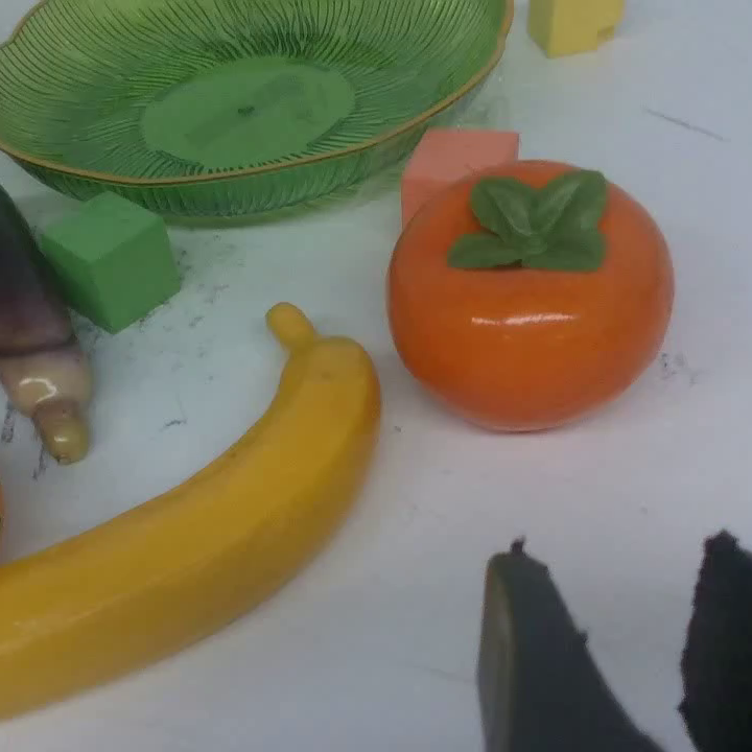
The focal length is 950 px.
If a cloth were dragged sideways across the view toward the left, which would be the final one it met, the banana or the persimmon?
Options: the banana | the persimmon
the banana
Does the persimmon come after or before the image centre in a left-to-right scan?
Options: after | before
after
Assuming x increases rightward, does the banana have a larger x-coordinate than the image's centre pixel?
Options: no | yes
no
With y measured downward from the top of the image, whose center has the higher y number, the banana or the persimmon?
Options: the banana | the persimmon
the banana
